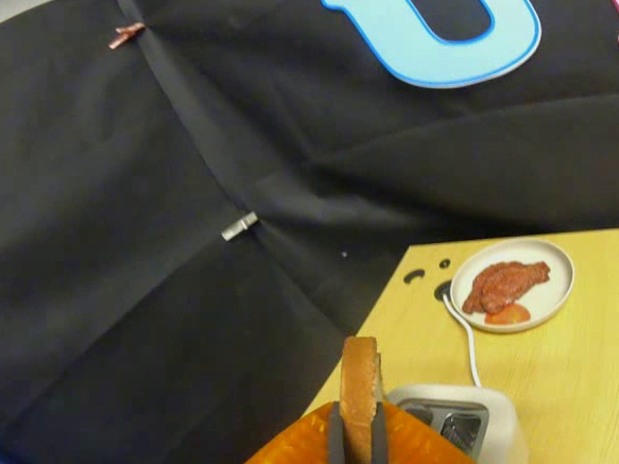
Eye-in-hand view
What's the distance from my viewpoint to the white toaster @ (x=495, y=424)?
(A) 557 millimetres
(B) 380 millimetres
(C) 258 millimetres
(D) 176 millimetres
(D) 176 millimetres
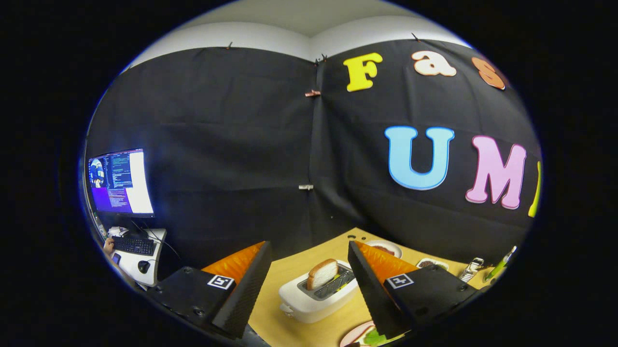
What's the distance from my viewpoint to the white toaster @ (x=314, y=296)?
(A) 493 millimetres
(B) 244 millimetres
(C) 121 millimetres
(B) 244 millimetres
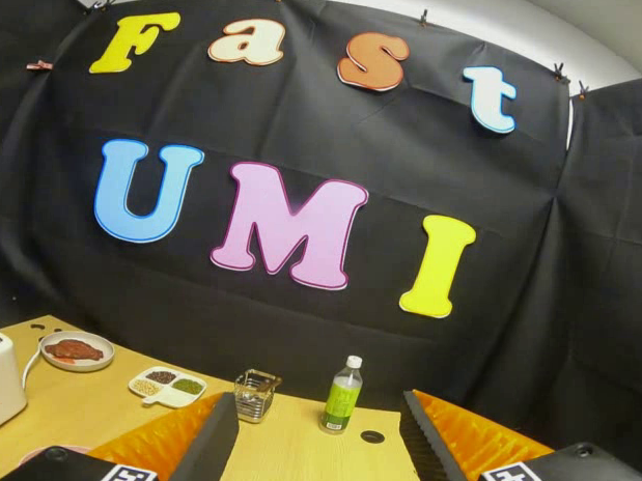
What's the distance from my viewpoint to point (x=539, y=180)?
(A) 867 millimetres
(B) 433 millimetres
(A) 867 millimetres
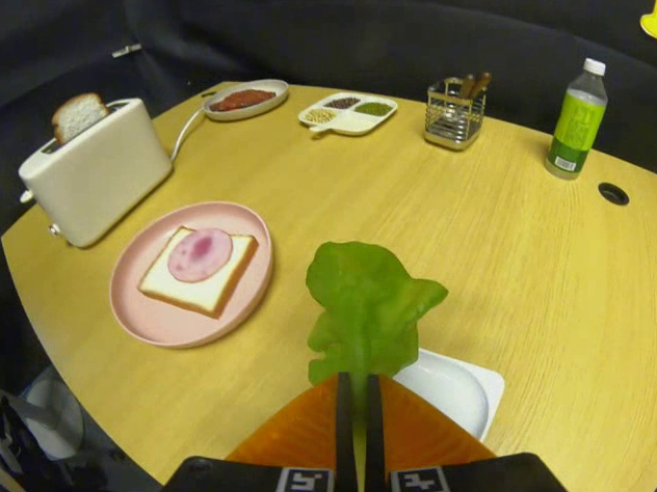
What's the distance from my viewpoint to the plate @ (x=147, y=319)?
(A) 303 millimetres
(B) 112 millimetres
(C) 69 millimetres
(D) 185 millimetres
(A) 303 millimetres
